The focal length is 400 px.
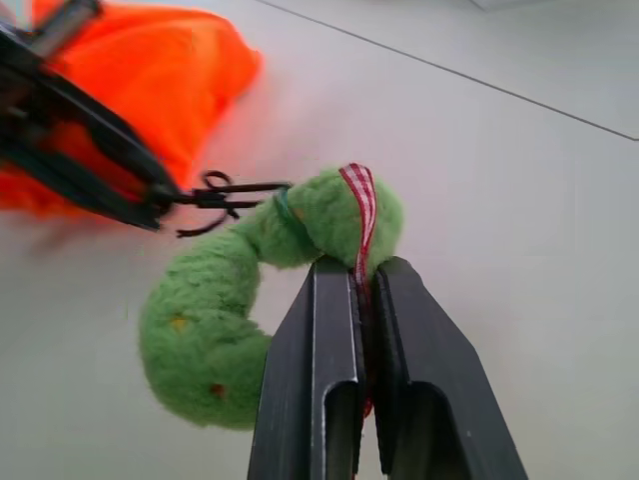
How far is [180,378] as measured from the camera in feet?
0.260

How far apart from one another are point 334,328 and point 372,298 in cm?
1.7

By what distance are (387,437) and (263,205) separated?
63 millimetres

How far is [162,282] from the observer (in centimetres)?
9.1

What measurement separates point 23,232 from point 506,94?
30.4cm

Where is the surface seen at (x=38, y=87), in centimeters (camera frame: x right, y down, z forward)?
(-11.4, -6.2, 16.0)

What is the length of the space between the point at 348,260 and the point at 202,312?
3.4 centimetres

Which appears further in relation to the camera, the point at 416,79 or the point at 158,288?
the point at 416,79

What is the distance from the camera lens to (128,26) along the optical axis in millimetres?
232

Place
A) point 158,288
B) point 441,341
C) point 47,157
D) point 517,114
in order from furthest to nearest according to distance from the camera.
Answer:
point 517,114, point 47,157, point 158,288, point 441,341

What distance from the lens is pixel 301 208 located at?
97 mm

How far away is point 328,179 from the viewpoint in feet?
0.310

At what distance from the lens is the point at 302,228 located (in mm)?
98

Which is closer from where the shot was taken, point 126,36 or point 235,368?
point 235,368

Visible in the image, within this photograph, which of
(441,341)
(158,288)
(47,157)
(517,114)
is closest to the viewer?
(441,341)

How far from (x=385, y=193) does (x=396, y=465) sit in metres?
0.056

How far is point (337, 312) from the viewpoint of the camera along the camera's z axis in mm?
72

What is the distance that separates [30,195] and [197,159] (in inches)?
3.45

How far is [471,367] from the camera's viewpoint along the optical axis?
0.062 m

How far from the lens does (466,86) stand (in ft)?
0.873

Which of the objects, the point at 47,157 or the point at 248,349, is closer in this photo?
the point at 248,349

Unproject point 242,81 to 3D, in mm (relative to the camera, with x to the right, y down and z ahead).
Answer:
(-51, -110, 275)

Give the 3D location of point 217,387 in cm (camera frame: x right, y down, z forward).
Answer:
(-2.0, 3.1, 8.1)
